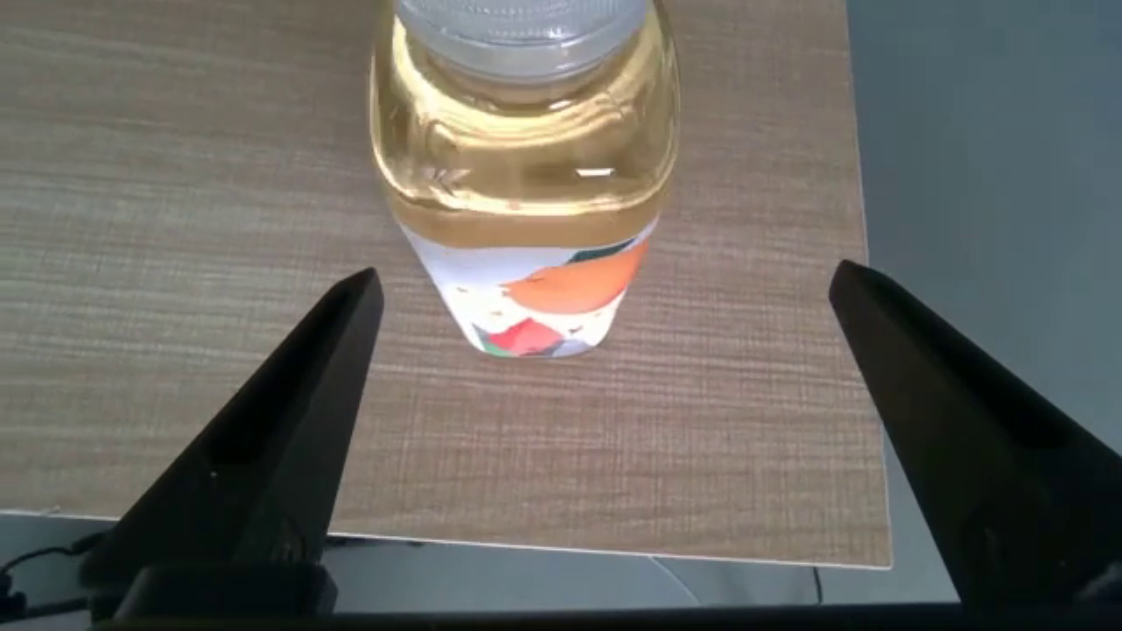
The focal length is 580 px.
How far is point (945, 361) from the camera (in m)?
0.09
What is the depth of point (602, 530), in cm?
22.4
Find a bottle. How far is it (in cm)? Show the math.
Location: (544, 262)
Opposite edges: (383, 178), (667, 178)
Span in pixels = 667 - 383 = 284 px
Physical span ≈ 5.5 cm
Distance from the camera = focal length · physical span / span in pixels = 580 · 5.5 / 284 = 11.2 cm
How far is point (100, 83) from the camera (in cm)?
26.3
